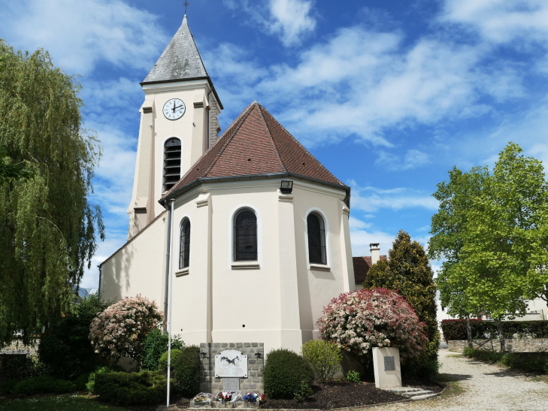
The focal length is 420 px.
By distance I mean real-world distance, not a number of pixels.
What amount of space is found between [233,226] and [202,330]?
3961 millimetres

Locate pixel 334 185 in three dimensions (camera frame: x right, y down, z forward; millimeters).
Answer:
(2600, -835, 17920)

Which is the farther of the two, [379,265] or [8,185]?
[379,265]

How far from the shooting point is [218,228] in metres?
16.1

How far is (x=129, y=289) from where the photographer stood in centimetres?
1955

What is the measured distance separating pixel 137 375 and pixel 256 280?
16.4 ft

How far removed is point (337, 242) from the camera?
57.6ft

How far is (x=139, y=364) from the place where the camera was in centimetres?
1595

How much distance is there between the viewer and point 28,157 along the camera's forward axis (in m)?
15.8

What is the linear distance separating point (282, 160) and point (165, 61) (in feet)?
63.1

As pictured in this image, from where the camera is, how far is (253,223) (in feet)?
53.4

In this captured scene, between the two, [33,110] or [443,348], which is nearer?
[33,110]

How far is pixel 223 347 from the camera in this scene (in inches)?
550

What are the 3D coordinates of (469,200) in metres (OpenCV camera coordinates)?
(12.24, -0.28, 26.27)

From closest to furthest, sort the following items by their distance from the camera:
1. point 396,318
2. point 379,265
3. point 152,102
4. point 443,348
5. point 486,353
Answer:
point 396,318
point 379,265
point 486,353
point 152,102
point 443,348

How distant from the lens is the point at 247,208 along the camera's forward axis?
16376 mm

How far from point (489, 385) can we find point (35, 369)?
57.1ft

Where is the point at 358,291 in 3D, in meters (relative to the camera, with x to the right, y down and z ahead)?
(3.10, 3.15, 15.29)

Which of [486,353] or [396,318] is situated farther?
[486,353]

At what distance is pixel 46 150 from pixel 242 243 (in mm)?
8537

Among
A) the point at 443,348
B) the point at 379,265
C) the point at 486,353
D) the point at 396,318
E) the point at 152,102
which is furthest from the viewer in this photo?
the point at 443,348

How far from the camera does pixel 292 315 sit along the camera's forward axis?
14.8m

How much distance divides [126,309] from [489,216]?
52.2 feet
